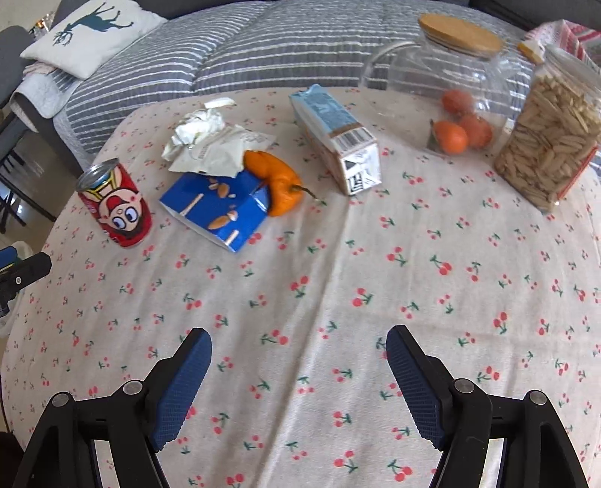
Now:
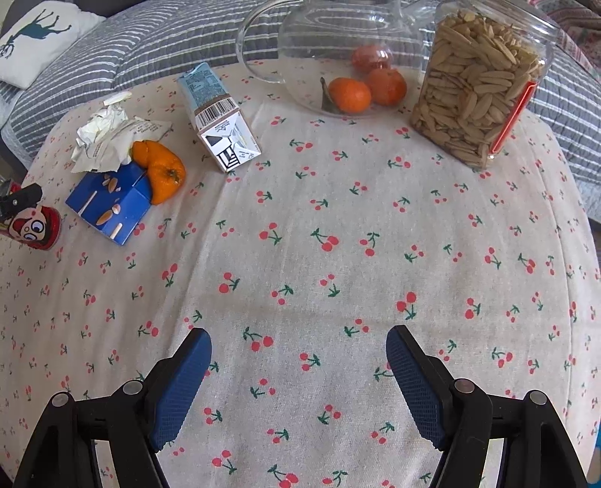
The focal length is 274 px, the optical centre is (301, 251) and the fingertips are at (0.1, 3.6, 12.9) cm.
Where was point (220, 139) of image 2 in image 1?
[354, 164]
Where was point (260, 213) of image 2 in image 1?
[385, 237]
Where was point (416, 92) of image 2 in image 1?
[501, 140]
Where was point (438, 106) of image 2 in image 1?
[520, 156]
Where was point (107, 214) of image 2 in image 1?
[222, 219]
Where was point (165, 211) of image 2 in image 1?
[284, 224]
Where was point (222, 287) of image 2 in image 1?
[356, 301]
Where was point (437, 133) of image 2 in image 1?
[517, 179]
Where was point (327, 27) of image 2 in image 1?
[433, 68]
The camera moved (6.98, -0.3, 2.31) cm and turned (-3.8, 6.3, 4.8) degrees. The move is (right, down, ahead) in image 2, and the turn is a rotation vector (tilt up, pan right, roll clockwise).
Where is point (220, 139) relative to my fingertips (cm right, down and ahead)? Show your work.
In image 1: (354, 164)
Lens distortion: too large to triangulate
Depth ≈ 17.4 cm
Right of the camera ≈ -5.7 cm
Down from the camera ≈ -7.9 cm
Offset = (right, down, depth) - fingertips = (-5.7, -7.9, 17.4) - (0.1, 3.6, 12.9) = (-5.8, -11.5, 4.5) cm
Between the fingers? no
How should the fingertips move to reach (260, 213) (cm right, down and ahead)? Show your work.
In image 1: (385, 237)
Lens distortion: small
With the camera's turn undone = (385, 237) rotated by (3.8, -6.3, -4.8) degrees = (351, 214)
Parallax in x = 351 - 260 = 91 px
Pixels from centre = 351 - 301 = 50 px
Depth = (focal length × move right - pixels from centre × move ahead) / parallax = (274 × 6.98 - 50 × 2.31) / 91 = (1912.52 - 115.5) / 91 = 1797.02 / 91 = 19.7 cm
Right of the camera = (x - centre x) × depth / focal length = (260 - 301) × 19.7 / 274 = -2.9 cm
Down from the camera = (y - centre y) × depth / focal length = (213 - 251) × 19.7 / 274 = -2.7 cm
Offset = (right, down, depth) - fingertips = (-2.9, -2.7, 19.7) - (0.1, 3.6, 12.9) = (-3.0, -6.3, 6.8) cm
Between the fingers? no
